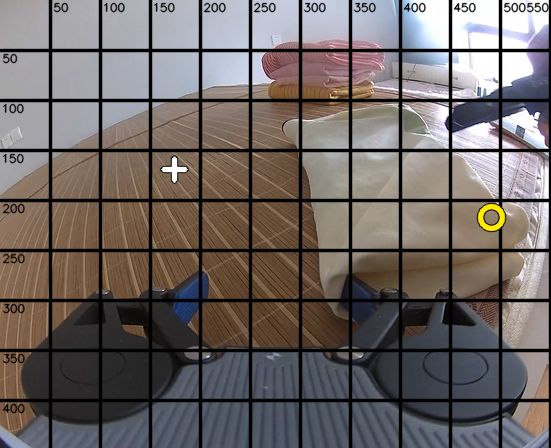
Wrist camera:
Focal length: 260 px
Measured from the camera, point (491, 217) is 4.4 inches away.
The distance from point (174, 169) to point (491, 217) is 15.0 inches.
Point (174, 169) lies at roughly 14.2 inches from the camera.
